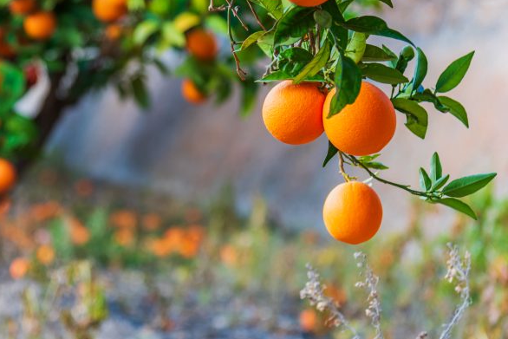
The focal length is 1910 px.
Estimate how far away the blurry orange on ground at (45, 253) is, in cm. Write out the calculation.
Opposite edges: (46, 243), (46, 264)
Actual size ≈ 6.2 cm
Apparent size = 264 − 243 = 21 px
Depth = focal length × actual size / apparent size = 1910 × 6.2 / 21 = 563.9 cm
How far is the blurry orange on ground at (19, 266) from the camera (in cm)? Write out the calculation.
Opposite edges: (19, 257), (19, 278)
Actual size ≈ 5.6 cm
Apparent size = 278 − 257 = 21 px
Depth = focal length × actual size / apparent size = 1910 × 5.6 / 21 = 509.3 cm
